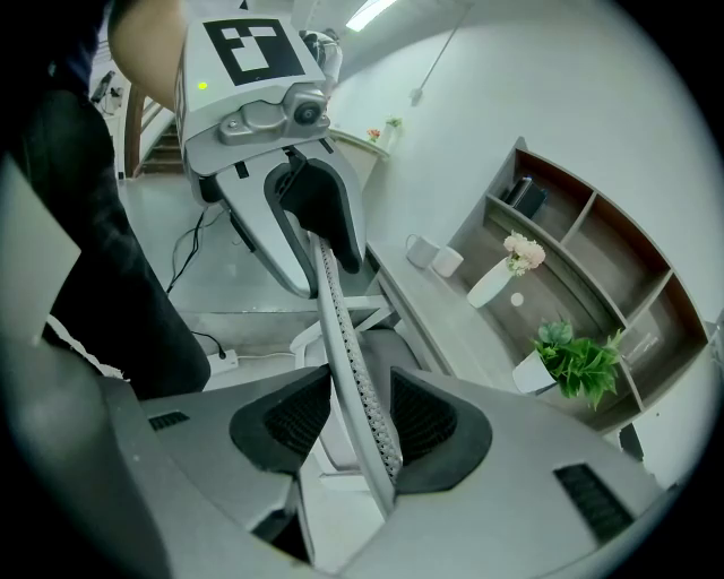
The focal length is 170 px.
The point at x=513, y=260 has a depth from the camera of 408 millimeters.
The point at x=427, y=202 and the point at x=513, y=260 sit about 611 millimeters from each other.
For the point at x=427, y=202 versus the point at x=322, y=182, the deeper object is the point at x=427, y=202.
